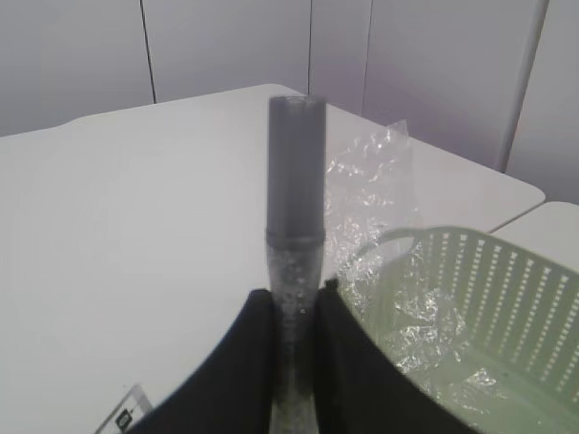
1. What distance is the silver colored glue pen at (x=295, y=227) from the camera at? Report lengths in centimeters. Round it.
10
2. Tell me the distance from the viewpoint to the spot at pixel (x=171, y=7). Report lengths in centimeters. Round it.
82
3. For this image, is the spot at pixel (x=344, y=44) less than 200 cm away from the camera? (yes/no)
Yes
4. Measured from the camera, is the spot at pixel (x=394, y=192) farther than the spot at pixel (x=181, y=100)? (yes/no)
No
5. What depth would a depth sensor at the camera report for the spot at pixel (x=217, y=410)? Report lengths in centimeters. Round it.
7
